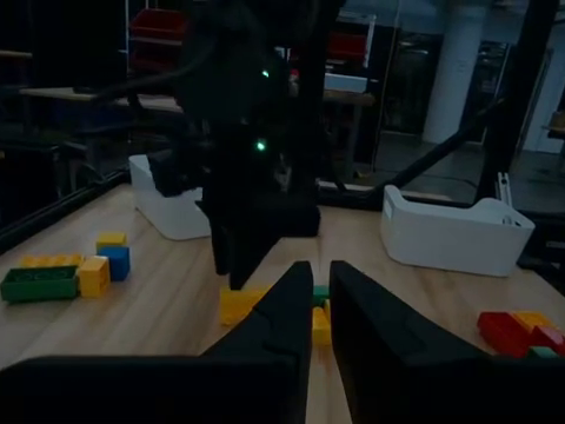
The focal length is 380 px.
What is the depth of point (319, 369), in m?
0.334
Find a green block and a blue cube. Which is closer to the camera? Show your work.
Green block: pixel (32, 284), depth ≈ 37.0 cm
Blue cube: pixel (115, 252), depth ≈ 43.1 cm
Compare the depths: 37.0 < 43.1
Closer: green block
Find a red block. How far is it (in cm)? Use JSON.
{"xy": [505, 335], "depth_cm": 37.3}
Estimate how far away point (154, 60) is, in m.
3.403
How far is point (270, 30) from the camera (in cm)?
28.2
